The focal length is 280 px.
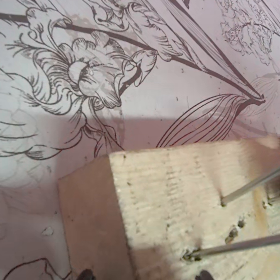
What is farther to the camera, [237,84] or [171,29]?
[237,84]

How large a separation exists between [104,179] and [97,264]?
1.16 inches

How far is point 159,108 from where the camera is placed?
0.620 feet

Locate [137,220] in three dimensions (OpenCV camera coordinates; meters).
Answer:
(-0.001, 0.026, 0.100)

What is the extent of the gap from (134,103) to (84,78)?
3.6 centimetres

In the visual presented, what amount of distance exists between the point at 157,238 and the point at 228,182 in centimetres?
5.9

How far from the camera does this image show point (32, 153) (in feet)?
0.397

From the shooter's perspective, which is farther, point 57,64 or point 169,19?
point 169,19

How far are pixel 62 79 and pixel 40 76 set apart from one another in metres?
0.012

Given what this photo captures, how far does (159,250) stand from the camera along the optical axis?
10.1 centimetres

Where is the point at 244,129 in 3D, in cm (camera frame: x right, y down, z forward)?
(10.2, -1.0, 27.0)

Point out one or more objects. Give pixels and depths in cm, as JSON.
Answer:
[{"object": "pale wooden block", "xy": [172, 193], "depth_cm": 11.5}]

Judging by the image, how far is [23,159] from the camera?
118 mm

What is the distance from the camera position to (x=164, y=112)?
0.627ft

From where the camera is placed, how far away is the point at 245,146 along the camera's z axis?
0.171 meters

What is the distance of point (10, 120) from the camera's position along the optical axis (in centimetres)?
11.9

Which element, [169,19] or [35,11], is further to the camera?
[169,19]

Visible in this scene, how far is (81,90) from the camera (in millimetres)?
149
